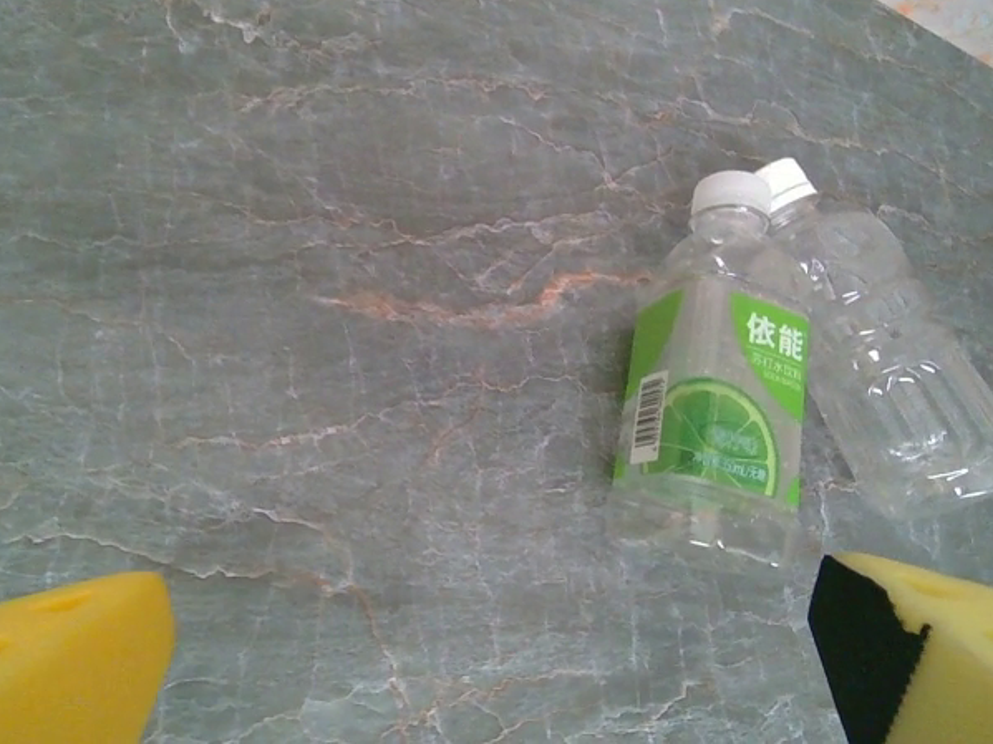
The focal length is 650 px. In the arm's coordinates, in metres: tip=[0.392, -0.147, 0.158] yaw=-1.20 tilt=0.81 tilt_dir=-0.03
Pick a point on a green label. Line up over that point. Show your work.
Green label: pixel (771, 333)
Where the gripper would land: (336, 557)
Offset right in the image ≈ 0.145 m
Offset up in the image ≈ 0.077 m
Image right, in the arm's axes = (cos(yaw), sin(yaw)) = (cos(-1.20), sin(-1.20)) = (0.362, -0.932)
Image up, in the arm's axes = (-sin(yaw), cos(yaw)) = (0.932, 0.362)
Move = offset right × image right + offset up × image up = 0.145 × (0.362, -0.932) + 0.077 × (0.932, 0.362) = (0.124, -0.107) m
New position = tip + move = (0.392, -0.147) + (0.124, -0.107) = (0.516, -0.254) m
Distance to move = √(0.124² + (-0.107)²) = 0.164 m
Lined up to begin with (within 0.02 m)? 0.164 ≥ 0.02, so no
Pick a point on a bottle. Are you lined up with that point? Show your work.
Bottle: pixel (925, 436)
Where the gripper would land: (336, 557)
Offset right in the image ≈ 0.209 m
Offset up in the image ≈ 0.040 m
Image right, in the arm's axes = (cos(yaw), sin(yaw)) = (cos(-1.20), sin(-1.20)) = (0.362, -0.932)
Image up, in the arm's axes = (-sin(yaw), cos(yaw)) = (0.932, 0.362)
Move = offset right × image right + offset up × image up = 0.209 × (0.362, -0.932) + 0.040 × (0.932, 0.362) = (0.113, -0.180) m
New position = tip + move = (0.392, -0.147) + (0.113, -0.180) = (0.505, -0.327) m
Distance to move = √(0.113² + (-0.180)²) = 0.213 m
Lined up (within 0.02 m)? 0.213 ≥ 0.02, so no
